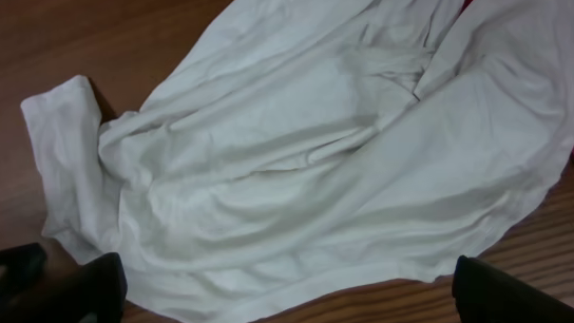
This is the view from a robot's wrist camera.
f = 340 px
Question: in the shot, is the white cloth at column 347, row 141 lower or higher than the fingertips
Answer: higher

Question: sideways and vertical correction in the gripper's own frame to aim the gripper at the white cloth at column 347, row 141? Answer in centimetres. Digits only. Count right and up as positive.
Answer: [4.5, -5.6]

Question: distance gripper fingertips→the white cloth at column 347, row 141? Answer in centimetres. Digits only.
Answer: 22.8

